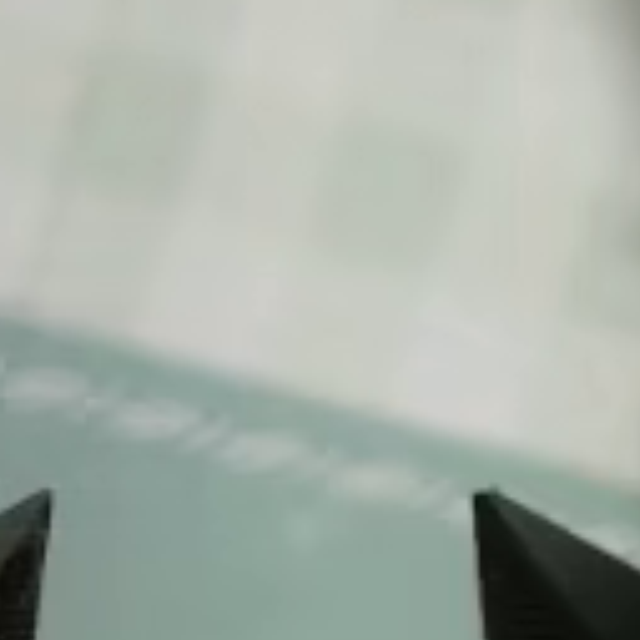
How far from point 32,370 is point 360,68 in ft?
0.444

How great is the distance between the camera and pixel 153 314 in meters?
0.350

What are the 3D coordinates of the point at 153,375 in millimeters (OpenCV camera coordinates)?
(-51, 17, 350)

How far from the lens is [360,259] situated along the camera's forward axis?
0.352 meters

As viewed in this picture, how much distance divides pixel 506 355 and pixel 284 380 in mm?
68

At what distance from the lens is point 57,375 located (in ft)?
1.145

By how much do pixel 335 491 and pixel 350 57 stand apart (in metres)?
0.132

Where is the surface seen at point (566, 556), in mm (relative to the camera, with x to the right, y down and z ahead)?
(35, 34, 167)

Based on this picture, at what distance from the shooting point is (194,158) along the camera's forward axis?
34.8 centimetres

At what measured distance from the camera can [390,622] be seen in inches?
14.00

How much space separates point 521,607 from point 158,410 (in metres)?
0.193

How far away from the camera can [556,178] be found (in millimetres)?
353

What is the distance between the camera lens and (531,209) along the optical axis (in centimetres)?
35.3

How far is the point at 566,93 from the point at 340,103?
6.8 cm

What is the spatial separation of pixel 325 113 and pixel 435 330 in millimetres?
74

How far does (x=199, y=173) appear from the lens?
348mm

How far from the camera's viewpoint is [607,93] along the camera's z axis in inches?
13.85

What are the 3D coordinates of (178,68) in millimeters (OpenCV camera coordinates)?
(-43, -76, 346)
